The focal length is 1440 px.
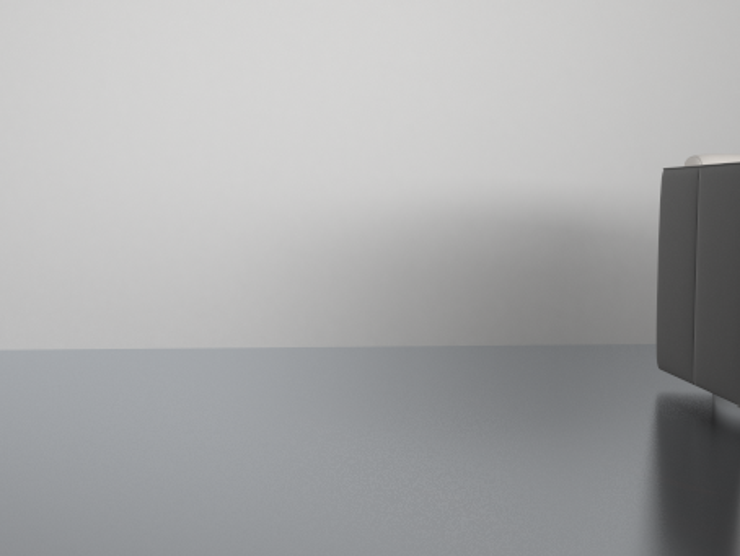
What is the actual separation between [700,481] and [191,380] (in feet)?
5.38

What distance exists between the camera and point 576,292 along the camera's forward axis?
18.7 feet

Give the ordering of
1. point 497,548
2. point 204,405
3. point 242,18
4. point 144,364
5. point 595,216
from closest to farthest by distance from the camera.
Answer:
1. point 497,548
2. point 204,405
3. point 144,364
4. point 242,18
5. point 595,216

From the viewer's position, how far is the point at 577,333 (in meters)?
5.71

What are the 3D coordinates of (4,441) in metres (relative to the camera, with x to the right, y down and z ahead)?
(-0.77, 0.34, 2.99)

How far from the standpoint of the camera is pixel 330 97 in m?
5.16

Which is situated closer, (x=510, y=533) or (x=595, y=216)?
(x=510, y=533)

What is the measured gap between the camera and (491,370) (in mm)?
4694

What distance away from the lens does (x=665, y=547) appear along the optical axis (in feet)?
7.75

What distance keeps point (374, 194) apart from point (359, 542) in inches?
121

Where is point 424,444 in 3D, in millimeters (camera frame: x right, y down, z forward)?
(116, 363, 3218)

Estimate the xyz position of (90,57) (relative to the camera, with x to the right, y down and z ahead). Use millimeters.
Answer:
(-939, -740, 4734)

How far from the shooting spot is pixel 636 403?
160 inches

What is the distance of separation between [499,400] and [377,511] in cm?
153

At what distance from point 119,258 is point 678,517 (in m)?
2.67

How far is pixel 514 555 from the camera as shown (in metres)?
2.25

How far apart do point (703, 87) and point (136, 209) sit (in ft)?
8.04

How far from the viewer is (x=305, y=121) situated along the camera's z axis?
5.12 metres

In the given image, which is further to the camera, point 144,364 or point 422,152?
point 422,152

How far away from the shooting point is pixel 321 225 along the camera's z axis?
204 inches

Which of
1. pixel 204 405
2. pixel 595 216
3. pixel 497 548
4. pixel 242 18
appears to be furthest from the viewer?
pixel 595 216

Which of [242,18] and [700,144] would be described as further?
[700,144]

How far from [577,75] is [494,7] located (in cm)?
45
